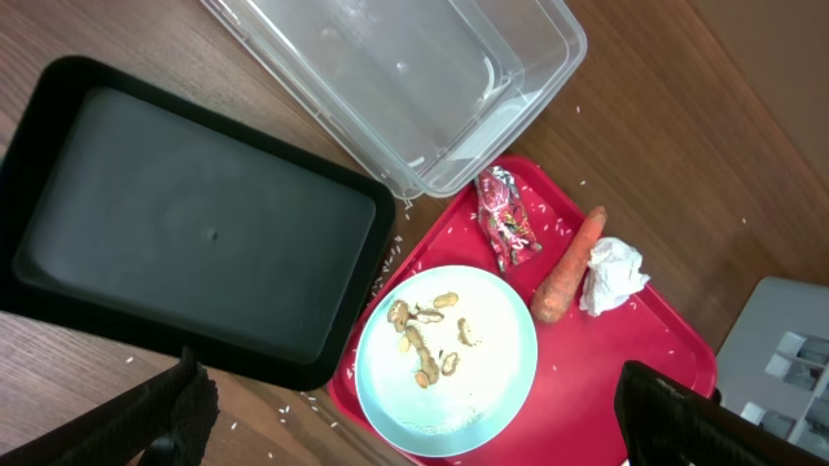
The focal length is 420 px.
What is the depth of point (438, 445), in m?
0.408
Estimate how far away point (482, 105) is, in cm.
41.5
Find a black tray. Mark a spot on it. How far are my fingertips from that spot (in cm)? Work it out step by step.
Where the fingertips would meet: pixel (411, 382), depth ≈ 9.5 cm
Black tray: pixel (197, 238), depth ≈ 35.0 cm
Ahead = object depth - fingertip depth = 35.0 - 9.5 = 25.5 cm
Right of the fingertips ≈ -18.1 cm
Down from the fingertips ≈ -3.0 cm
Distance = √(ahead² + right² + down²) = √(25.5² + (-18.1)² + (-3.0)²) = 31.4 cm
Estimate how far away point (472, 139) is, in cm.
37.8
